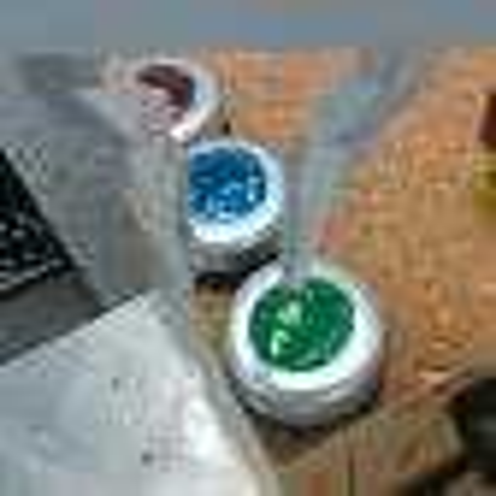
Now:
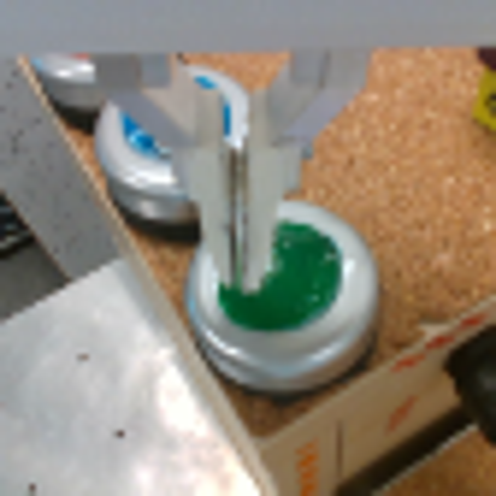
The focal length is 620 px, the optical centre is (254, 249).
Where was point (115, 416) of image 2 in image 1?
[143, 441]
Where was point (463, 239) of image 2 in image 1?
[463, 298]
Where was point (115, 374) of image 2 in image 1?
[145, 401]
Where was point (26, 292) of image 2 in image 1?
[62, 316]
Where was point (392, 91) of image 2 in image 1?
[410, 162]
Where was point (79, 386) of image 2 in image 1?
[112, 411]
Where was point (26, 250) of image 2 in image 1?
[66, 275]
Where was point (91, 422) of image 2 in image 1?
[121, 445]
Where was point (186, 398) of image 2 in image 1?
[211, 428]
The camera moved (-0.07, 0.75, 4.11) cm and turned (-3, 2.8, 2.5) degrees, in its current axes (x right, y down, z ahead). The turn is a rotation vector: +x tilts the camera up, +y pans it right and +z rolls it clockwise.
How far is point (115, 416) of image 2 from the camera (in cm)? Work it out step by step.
Same point in image 1: (143, 441)
Lens distortion: small
Corrected for the turn = (143, 441) rotated by (3, -2.8, -2.5) degrees = (121, 413)
Disparity in x = 121 - 115 = 6 px, too small to triangulate
Depth ≈ 67.7 cm
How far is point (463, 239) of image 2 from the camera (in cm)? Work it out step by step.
Same point in image 1: (463, 298)
Lens distortion: small
Corrected for the turn = (463, 298) rotated by (3, -2.8, -2.5) degrees = (431, 257)
Disparity in x = 431 - 463 = -32 px
Pixels from centre = 431 - 254 = 177 px
Depth = (focal length * move right - pixels from centre * move ahead) / disparity = (620 * (-0.07) - 177 * 4.11) / (-32) = (-43.4 - 727.47) / (-32) = -770.87 / (-32) = 24.1 cm
